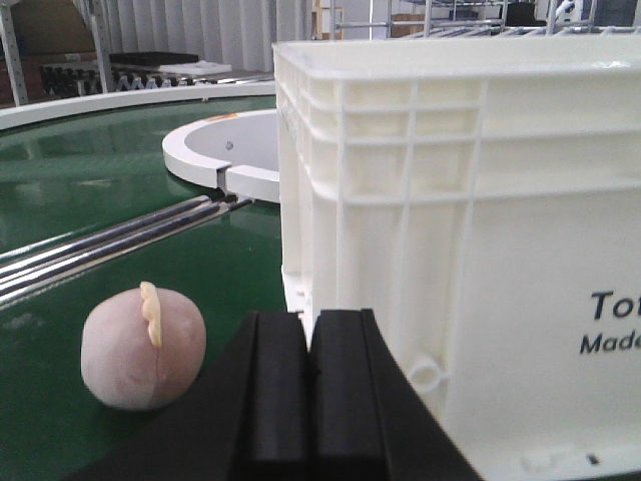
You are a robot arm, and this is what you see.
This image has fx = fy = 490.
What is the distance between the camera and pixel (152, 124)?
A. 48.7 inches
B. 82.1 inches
A. 48.7 inches
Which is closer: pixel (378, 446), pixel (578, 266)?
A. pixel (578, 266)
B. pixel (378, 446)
B. pixel (378, 446)
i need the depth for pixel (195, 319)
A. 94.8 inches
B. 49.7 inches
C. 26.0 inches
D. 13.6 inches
D. 13.6 inches
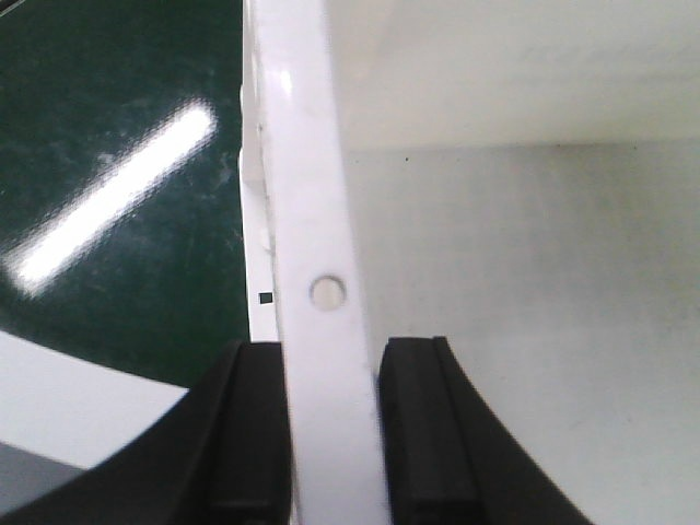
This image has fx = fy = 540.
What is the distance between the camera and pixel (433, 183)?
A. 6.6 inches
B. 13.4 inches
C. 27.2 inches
B. 13.4 inches
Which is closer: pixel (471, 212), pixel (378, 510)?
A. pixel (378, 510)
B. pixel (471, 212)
A. pixel (378, 510)
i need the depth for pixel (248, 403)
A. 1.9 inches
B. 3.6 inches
B. 3.6 inches
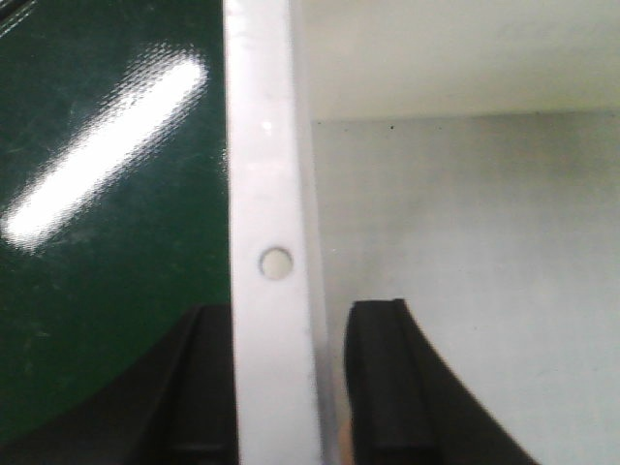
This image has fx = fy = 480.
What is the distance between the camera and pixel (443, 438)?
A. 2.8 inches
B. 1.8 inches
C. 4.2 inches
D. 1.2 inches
A. 2.8 inches
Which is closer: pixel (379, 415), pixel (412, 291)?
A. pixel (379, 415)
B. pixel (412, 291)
A. pixel (379, 415)
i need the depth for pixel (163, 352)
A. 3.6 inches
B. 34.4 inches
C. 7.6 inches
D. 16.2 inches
A. 3.6 inches
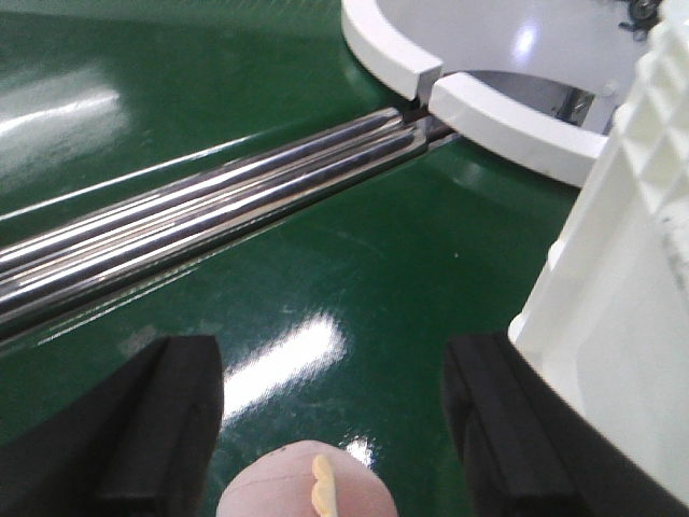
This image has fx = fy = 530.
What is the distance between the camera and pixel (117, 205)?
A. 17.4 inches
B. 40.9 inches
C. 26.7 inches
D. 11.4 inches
A. 17.4 inches
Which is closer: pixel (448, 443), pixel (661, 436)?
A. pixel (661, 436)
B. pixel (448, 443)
A. pixel (661, 436)
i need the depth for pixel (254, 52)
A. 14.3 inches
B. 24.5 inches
B. 24.5 inches
